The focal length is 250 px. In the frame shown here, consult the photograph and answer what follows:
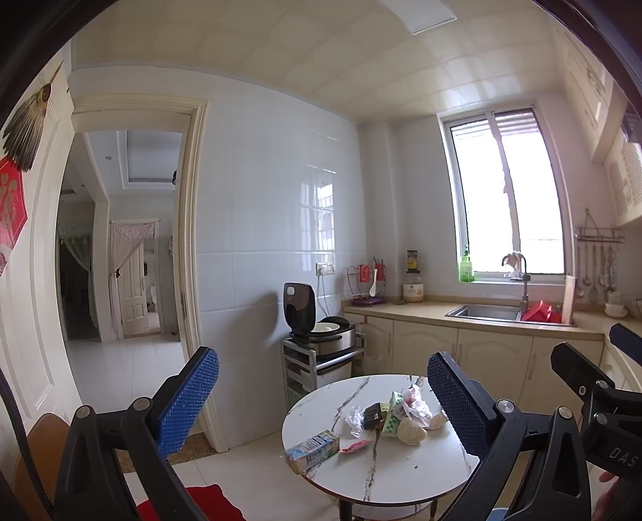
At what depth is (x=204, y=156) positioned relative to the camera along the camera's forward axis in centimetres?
120.7

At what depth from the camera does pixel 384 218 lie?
1.947 metres

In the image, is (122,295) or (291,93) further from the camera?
(122,295)

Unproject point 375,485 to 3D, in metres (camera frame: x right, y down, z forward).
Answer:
(0.102, 0.370, 0.339)

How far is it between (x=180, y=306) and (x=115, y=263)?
10.985 feet

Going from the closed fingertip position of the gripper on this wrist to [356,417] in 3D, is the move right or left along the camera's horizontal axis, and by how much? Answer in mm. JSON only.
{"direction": "right", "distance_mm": 99}

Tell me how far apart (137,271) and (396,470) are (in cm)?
460.6

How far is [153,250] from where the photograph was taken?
3762mm

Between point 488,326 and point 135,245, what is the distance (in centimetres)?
473.8

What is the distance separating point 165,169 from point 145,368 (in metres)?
3.083

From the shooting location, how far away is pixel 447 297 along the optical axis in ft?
5.769

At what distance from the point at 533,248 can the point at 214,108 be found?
89.19 inches

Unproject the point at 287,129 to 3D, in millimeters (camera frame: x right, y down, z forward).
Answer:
(-220, -1050, 1540)

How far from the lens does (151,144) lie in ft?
8.330

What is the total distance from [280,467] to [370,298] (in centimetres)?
130.8

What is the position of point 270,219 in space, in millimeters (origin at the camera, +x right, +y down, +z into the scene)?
(-290, -367, 1481)

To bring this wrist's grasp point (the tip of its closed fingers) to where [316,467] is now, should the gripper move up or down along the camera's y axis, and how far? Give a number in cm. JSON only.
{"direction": "down", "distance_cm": 33.5}

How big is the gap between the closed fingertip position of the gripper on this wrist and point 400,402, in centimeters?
52.9

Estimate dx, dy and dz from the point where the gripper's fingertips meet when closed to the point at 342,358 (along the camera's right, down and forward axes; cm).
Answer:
(13.6, 41.2, 128.6)

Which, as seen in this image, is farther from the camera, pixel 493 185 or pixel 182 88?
pixel 493 185

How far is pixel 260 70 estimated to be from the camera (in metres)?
1.197

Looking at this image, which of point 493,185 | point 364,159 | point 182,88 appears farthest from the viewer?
point 364,159

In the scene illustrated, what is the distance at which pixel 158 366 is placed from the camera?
259.1 cm

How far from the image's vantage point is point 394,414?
1.719 ft

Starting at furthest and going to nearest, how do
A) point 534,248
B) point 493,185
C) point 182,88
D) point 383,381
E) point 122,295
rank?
point 122,295, point 493,185, point 534,248, point 182,88, point 383,381

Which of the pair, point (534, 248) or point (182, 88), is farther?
point (534, 248)

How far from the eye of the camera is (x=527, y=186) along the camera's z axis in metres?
1.242
